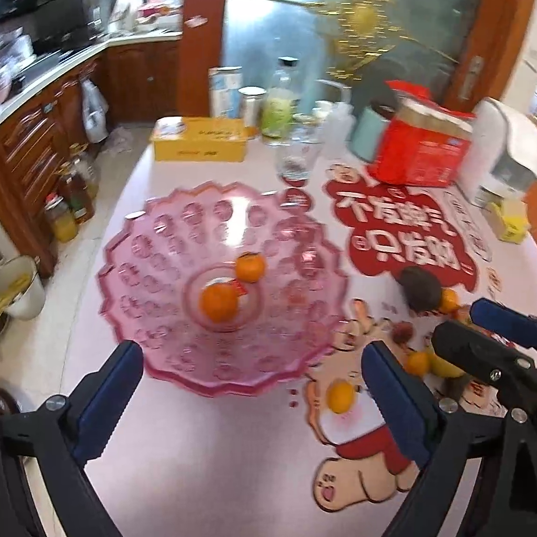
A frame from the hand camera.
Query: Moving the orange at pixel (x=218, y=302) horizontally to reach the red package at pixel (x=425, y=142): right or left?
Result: right
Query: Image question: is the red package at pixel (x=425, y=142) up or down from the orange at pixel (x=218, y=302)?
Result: up
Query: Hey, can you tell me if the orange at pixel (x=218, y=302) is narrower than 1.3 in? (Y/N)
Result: N
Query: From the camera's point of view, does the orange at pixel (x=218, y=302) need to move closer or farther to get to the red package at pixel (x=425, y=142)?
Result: farther
